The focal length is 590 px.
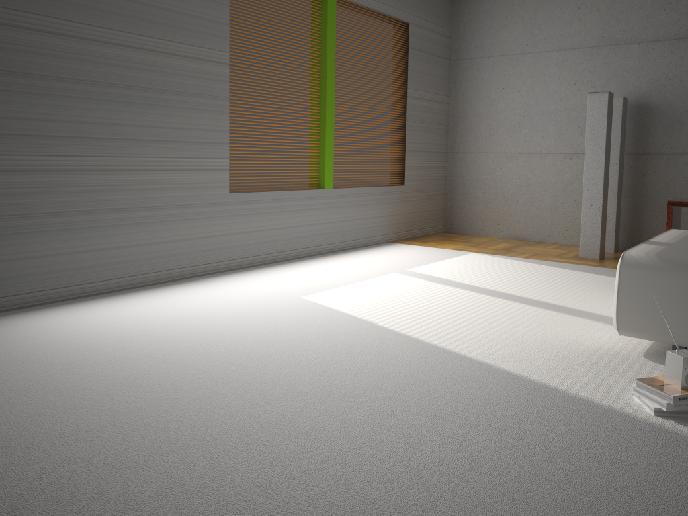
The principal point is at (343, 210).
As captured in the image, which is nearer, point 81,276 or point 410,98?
point 81,276

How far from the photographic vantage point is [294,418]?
7.33 ft

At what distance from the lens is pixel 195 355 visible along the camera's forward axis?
2.92 meters

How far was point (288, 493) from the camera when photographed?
173 centimetres

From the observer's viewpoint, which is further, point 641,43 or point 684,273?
point 641,43

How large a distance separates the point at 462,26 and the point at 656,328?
18.7 ft

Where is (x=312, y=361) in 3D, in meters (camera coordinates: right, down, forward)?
(-0.15, 0.73, 2.86)

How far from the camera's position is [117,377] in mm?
2605

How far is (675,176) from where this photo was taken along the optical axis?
640cm

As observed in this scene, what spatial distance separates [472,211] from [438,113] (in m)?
1.37

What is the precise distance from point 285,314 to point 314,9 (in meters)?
3.36

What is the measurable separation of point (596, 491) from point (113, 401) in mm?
1770

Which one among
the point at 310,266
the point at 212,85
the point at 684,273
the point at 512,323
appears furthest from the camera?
the point at 310,266

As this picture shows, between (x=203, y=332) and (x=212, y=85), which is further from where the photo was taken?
(x=212, y=85)

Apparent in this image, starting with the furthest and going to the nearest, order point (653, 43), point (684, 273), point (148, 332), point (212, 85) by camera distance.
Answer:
point (653, 43), point (212, 85), point (148, 332), point (684, 273)

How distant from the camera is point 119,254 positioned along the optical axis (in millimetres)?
4235

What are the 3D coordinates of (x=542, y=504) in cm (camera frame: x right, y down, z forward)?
(57, 84, 170)

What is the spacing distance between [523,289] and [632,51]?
3.60 m

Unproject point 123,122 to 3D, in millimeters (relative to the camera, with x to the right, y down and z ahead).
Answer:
(-1557, -620, 4189)

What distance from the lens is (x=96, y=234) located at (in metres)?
4.09

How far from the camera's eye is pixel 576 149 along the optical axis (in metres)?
7.01

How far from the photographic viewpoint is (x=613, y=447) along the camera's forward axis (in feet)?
6.73

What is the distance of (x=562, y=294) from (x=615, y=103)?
9.72 ft
